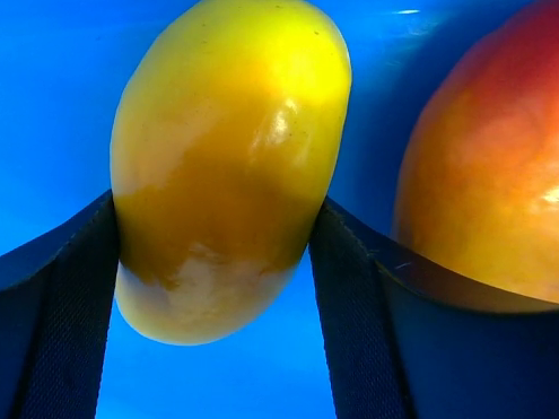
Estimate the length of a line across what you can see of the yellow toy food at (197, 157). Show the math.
Physical size ≈ 5.7 cm
Opposite edges: (113, 129), (323, 199)
Size in pixels = √((323 - 113)² + (199 - 129)²) = 221 px
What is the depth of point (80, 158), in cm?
16.0
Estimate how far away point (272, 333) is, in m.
0.174
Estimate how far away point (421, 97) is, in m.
0.125
